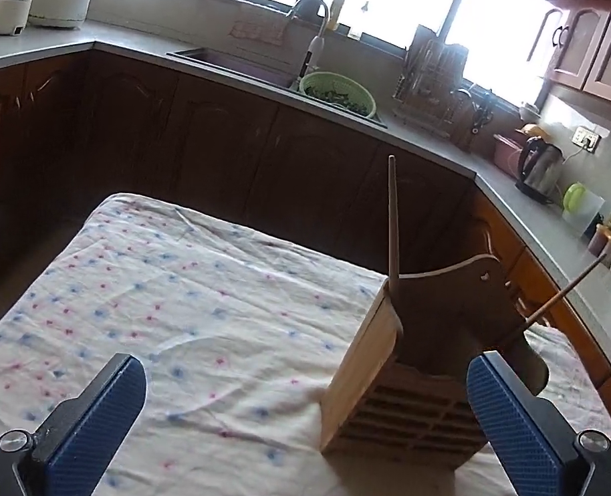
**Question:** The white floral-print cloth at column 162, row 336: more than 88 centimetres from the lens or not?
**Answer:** No.

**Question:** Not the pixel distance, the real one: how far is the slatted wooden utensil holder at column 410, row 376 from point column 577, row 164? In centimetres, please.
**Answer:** About 175.1 centimetres.

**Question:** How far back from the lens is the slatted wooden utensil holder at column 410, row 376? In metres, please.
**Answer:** About 0.266 metres.

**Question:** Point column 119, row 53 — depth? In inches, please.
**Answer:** About 47.0 inches.

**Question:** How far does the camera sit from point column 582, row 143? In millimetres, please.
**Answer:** About 1511 millimetres.

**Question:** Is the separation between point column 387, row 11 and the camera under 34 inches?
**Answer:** No.

